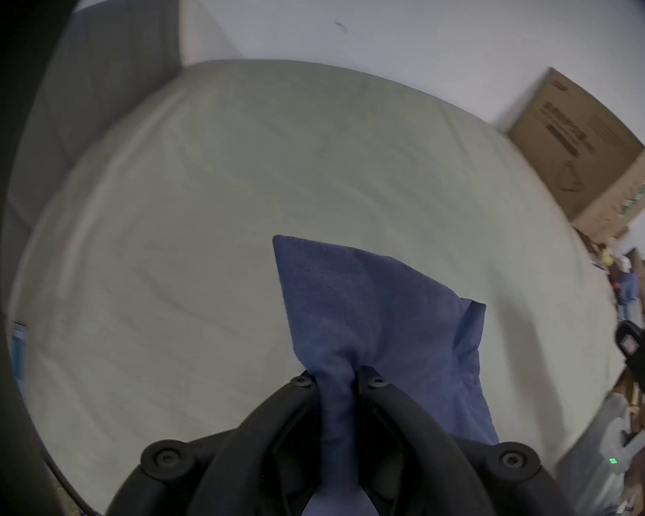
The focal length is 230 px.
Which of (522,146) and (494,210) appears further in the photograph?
(522,146)

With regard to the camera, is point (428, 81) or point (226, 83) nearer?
point (226, 83)

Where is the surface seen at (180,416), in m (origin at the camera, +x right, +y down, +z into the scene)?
(-0.129, 0.135, 0.143)

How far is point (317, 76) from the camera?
0.557m

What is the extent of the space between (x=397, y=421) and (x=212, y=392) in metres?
0.170

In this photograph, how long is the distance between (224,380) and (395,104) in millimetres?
715

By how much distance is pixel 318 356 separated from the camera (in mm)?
102

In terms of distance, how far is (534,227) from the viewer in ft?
1.266

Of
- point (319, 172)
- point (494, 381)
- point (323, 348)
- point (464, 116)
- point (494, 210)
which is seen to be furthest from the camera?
point (464, 116)

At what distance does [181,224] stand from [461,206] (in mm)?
419

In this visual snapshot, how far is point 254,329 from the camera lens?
19.6cm

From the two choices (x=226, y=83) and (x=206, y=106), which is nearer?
(x=206, y=106)

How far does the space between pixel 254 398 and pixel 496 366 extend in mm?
280

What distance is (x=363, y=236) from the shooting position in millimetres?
268

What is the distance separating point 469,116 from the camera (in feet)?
2.384

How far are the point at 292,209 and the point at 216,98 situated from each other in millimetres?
394

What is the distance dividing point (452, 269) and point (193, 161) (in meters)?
0.399

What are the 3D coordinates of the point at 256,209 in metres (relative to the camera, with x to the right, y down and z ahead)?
(-0.079, -0.057, 0.262)

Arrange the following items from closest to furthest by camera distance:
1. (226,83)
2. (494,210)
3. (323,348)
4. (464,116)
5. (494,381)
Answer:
(323,348) < (494,381) < (494,210) < (226,83) < (464,116)

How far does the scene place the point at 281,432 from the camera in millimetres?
59

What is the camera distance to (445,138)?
18.87 inches

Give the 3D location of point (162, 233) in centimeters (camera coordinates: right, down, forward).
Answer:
(-18.8, -3.1, 22.7)

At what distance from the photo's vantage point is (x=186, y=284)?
204 millimetres
